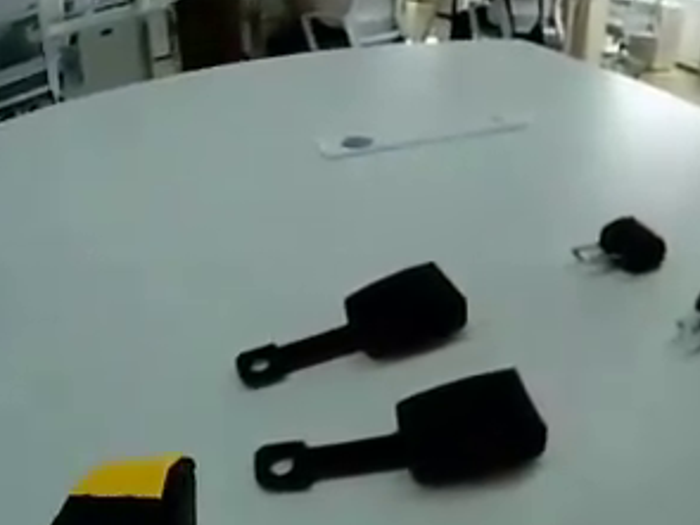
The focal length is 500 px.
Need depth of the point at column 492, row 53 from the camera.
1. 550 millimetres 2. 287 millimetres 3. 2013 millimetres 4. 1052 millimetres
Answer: 4
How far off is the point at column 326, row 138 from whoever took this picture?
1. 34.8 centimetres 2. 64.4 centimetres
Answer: 2
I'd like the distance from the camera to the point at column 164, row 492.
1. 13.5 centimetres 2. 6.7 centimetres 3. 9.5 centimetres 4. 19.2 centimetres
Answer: 3
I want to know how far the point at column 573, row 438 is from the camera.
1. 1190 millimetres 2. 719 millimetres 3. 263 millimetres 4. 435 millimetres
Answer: 3
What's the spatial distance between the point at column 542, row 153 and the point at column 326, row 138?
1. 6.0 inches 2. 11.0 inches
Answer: 2
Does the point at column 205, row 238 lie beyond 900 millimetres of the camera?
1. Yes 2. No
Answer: 2
